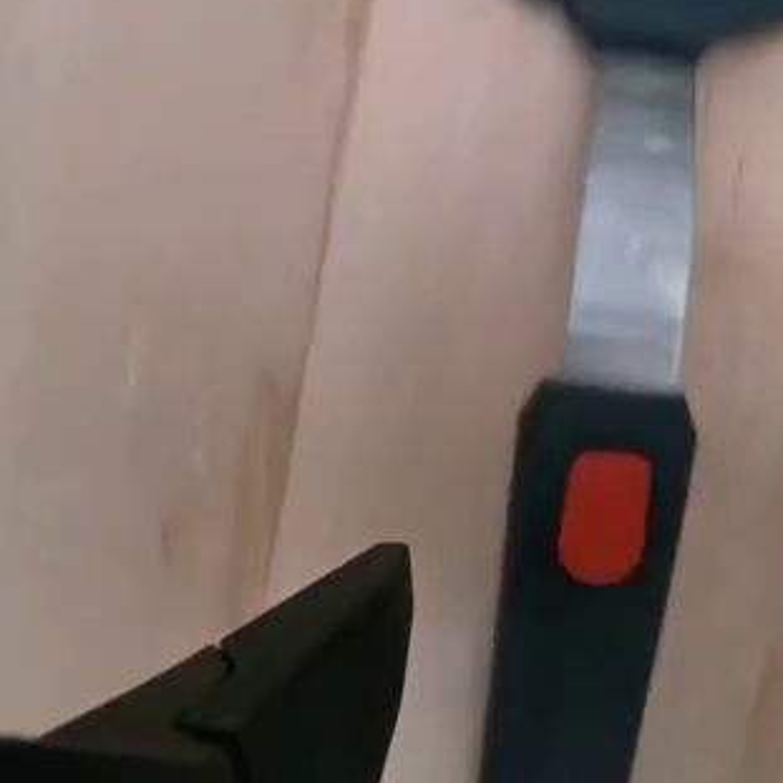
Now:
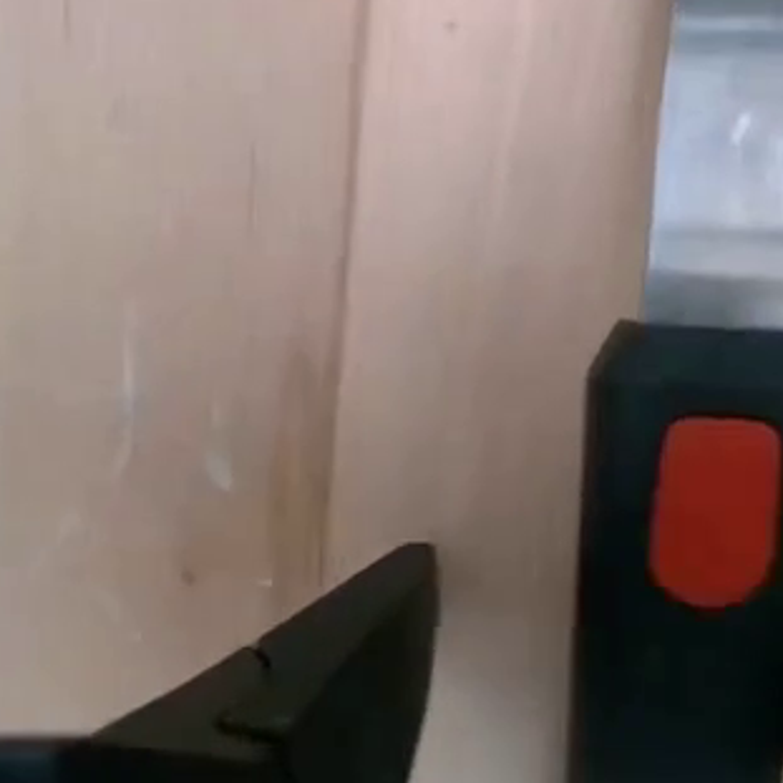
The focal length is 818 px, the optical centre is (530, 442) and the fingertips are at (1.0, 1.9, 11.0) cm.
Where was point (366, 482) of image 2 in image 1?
[318, 475]
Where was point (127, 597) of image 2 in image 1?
[113, 552]
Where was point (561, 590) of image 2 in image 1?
[488, 566]
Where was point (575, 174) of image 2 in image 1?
[502, 261]
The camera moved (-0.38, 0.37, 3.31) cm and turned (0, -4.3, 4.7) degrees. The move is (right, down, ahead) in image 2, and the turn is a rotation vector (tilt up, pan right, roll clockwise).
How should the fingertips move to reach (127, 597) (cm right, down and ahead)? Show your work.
Match in image 1: (113, 552)
Lens distortion: small
With the camera's turn undone = (113, 552) rotated by (0, 4.3, -4.7) degrees = (197, 578)
Shift in x = 197 - 127 = 70 px
Pixels from centre = 197 - 530 = -333 px
Depth = (focal length * move right - pixels from centre * move ahead) / shift = (818 * (-0.38) - (-333) * 3.31) / 70 = (-310.84 - (-1102.23)) / 70 = 791.39 / 70 = 11.3 cm
Right of the camera = (x - centre x) * depth / focal length = (127 - 530) * 11.3 / 818 = -5.6 cm
Down from the camera = (y - centre y) * depth / focal length = (597 - 442) * 11.3 / 818 = 2.1 cm
Offset = (right, down, depth) - fingertips = (-5.6, 2.1, 11.3) - (1.0, 1.9, 11.0) = (-6.6, 0.2, 0.3) cm
Between the fingers? no
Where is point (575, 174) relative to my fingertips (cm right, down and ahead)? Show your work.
Match in image 1: (502, 261)
Lens distortion: small
With the camera's turn undone = (502, 261) rotated by (0, 4.3, -4.7) degrees = (549, 261)
Shift in y = 261 - 174 = 87 px
Pixels from centre = 261 - 442 = -181 px
Depth = (focal length * move down - pixels from centre * move ahead) / shift = (818 * 0.37 - (-181) * 3.31) / 87 = (302.66 - (-599.11)) / 87 = 901.77 / 87 = 10.4 cm
Right of the camera = (x - centre x) * depth / focal length = (575 - 530) * 10.4 / 818 = 0.6 cm
Down from the camera = (y - centre y) * depth / focal length = (174 - 442) * 10.4 / 818 = -3.4 cm
Offset = (right, down, depth) - fingertips = (0.6, -3.4, 10.4) - (1.0, 1.9, 11.0) = (-0.4, -5.3, -0.6) cm
Between the fingers? no
